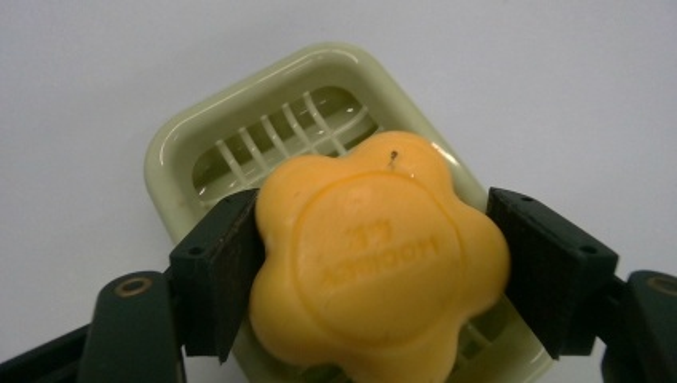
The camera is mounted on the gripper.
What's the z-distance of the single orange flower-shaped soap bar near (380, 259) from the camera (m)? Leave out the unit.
0.066

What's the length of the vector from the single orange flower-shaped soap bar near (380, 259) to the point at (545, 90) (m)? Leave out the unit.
0.137

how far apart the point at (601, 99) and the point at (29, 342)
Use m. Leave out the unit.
0.245

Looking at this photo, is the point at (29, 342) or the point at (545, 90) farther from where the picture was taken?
point at (545, 90)

